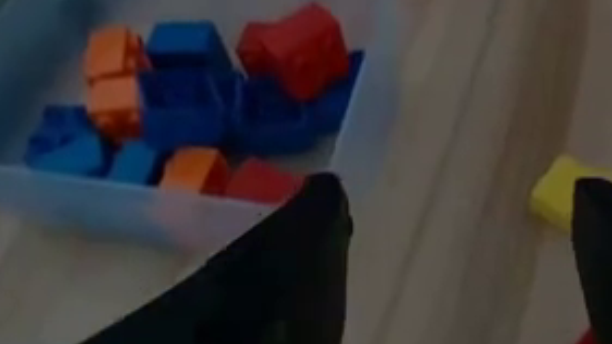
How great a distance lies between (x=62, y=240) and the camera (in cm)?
34.7

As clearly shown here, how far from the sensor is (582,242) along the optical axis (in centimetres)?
10.1

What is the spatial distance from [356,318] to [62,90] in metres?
0.20

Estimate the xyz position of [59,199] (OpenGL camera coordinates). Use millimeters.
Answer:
(-98, -10, -303)

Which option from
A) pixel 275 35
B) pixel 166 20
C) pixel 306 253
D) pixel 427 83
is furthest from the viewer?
pixel 166 20

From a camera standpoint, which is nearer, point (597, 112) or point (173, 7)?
point (597, 112)

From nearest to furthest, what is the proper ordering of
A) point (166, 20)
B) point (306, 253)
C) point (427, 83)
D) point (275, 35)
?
point (306, 253) → point (275, 35) → point (427, 83) → point (166, 20)

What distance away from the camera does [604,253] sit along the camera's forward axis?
3.58 inches

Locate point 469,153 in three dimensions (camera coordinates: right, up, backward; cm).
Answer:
(7.4, 0.8, -31.4)

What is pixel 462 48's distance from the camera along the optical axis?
348mm

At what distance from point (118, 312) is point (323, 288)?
0.824ft

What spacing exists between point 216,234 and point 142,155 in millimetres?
54

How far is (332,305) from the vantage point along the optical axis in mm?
91

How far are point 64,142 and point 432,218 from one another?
0.17 meters

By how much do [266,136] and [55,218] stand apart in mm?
100

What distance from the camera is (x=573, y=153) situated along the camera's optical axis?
300mm

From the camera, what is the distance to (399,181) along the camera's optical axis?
1.039ft

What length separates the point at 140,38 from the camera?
1.201 feet

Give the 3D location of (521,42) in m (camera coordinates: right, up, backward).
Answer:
(0.108, 0.065, -0.341)

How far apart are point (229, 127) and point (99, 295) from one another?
3.57 inches

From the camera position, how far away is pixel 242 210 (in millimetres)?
256

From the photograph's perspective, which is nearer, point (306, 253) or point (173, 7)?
point (306, 253)

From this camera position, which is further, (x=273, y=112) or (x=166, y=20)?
(x=166, y=20)
